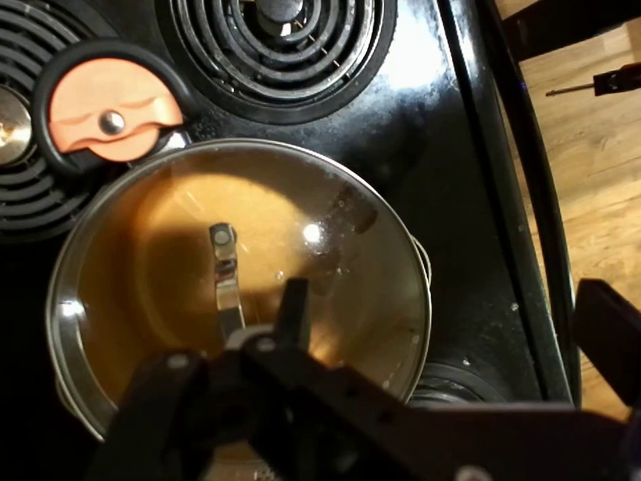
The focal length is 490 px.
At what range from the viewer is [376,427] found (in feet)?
0.268

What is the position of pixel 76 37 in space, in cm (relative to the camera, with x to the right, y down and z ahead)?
(-17.6, -14.7, 36.7)

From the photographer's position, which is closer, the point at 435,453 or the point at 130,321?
the point at 435,453

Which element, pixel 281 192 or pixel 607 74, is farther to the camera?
pixel 607 74

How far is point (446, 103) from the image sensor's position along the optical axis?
408 mm

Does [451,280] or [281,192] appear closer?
[281,192]

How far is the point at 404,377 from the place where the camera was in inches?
12.71

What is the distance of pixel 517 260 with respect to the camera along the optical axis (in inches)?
17.16

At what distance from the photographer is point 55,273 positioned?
11.31 inches

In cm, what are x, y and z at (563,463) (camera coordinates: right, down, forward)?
(4.1, 3.8, 8.0)

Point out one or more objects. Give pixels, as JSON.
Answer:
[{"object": "glass lid", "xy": [264, 254]}]

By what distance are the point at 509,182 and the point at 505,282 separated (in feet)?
0.304

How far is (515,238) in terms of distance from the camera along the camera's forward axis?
1.412 feet

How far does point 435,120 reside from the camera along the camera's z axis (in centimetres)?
41.1

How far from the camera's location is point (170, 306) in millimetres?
424

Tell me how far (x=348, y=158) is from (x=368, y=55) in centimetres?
8.4

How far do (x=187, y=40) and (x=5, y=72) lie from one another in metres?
0.129

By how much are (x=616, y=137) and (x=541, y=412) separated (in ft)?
5.050
